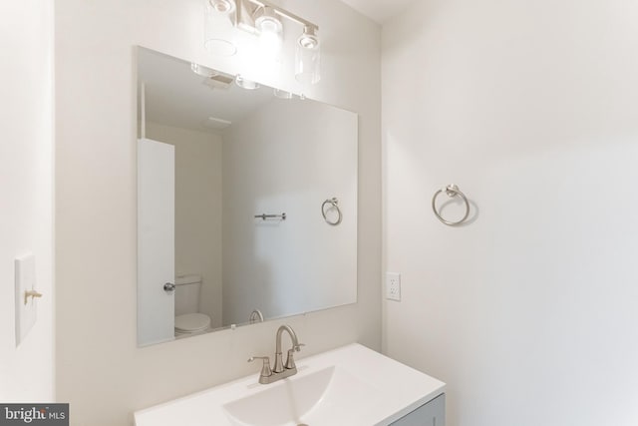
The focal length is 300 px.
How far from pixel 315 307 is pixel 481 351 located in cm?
67

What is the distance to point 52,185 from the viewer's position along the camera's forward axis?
2.47 ft

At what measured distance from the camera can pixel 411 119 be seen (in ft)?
4.62

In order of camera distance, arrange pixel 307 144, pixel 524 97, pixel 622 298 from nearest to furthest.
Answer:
pixel 622 298 < pixel 524 97 < pixel 307 144

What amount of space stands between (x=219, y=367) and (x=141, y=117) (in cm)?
84

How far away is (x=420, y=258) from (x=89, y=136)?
129 cm

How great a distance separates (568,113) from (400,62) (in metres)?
0.75

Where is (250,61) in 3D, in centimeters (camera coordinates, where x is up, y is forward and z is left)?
(56, 110, 25)

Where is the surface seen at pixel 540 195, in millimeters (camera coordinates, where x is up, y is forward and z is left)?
(61, 1030, -760)

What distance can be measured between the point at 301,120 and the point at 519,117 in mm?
829

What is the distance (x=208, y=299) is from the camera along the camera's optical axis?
1.04 metres

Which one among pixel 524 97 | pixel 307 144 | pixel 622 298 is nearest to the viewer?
pixel 622 298

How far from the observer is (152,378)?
89 cm

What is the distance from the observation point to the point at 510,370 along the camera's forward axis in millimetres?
1085

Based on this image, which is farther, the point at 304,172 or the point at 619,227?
the point at 304,172

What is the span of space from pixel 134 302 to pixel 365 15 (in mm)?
1555

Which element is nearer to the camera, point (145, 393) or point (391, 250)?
point (145, 393)

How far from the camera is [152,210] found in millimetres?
918

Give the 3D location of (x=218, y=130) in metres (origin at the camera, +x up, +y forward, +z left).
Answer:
(0.30, 1.08, 0.36)

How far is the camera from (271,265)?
122cm

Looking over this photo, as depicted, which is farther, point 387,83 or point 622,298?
point 387,83

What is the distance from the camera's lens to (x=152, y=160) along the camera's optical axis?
0.92m

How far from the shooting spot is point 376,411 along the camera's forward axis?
0.91m
